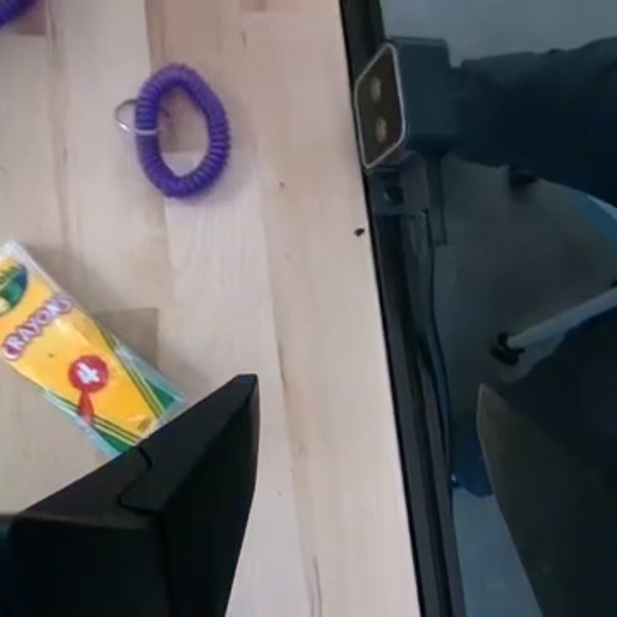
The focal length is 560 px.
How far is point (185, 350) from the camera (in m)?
0.245
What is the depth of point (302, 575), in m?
0.246
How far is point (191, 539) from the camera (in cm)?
6.7
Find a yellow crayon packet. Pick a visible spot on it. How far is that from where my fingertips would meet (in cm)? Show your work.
Where the fingertips would meet: at (368, 410), depth ≈ 11.0 cm
Yellow crayon packet: at (60, 357), depth ≈ 21.7 cm
Ahead = object depth - fingertip depth = 21.7 - 11.0 = 10.7 cm
Right of the fingertips ≈ -11.1 cm
Down from the fingertips ≈ -0.2 cm
Distance = sqrt(ahead^2 + right^2 + down^2) = sqrt(10.7^2 + (-11.1)^2 + (-0.2)^2) = 15.4 cm
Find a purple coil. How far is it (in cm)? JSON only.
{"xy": [182, 131], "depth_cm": 25.4}
